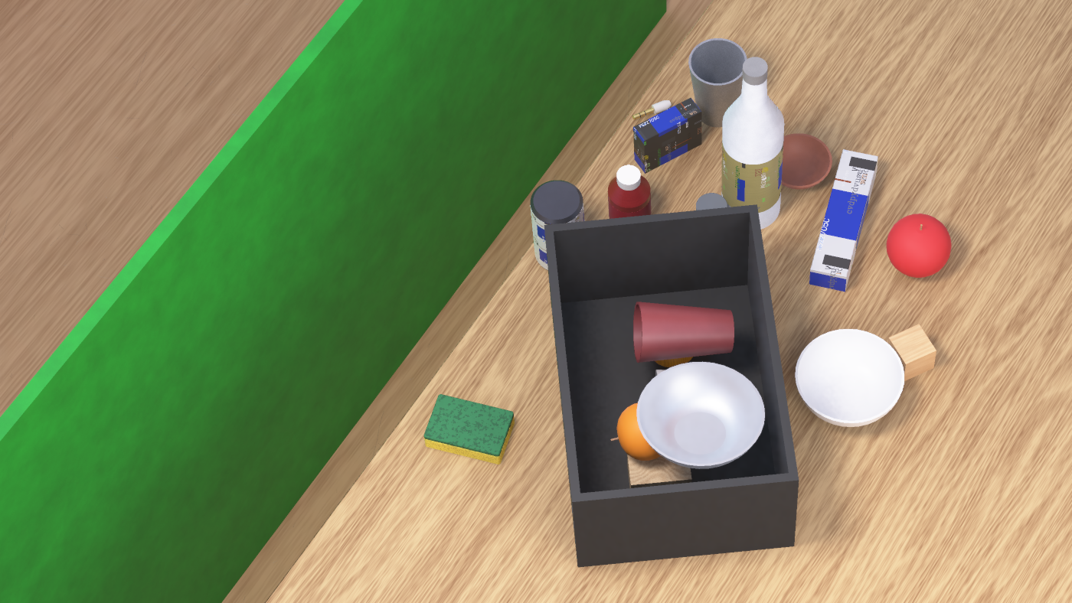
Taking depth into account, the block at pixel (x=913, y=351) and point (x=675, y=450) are 1.1 ft apart.
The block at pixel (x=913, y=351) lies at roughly 10.8 ft from the camera.
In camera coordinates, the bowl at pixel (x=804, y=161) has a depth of 11.5 ft.
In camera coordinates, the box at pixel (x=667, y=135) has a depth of 11.4 ft.
